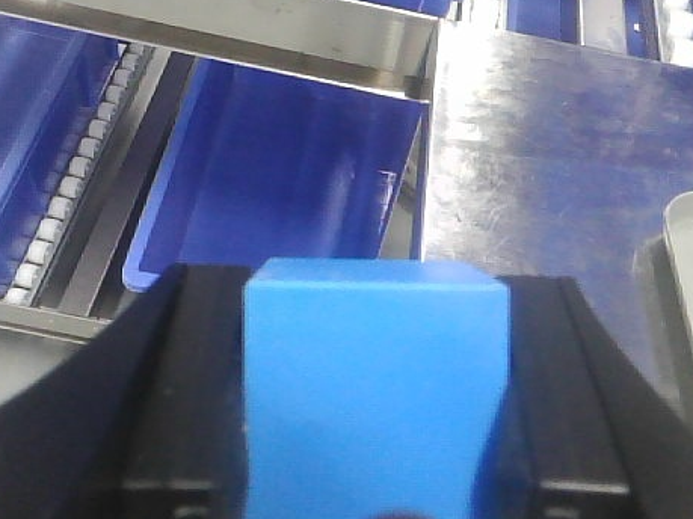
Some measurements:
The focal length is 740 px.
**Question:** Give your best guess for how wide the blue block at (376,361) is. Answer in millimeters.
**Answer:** 32 mm

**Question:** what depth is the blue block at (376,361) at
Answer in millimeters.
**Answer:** 93 mm

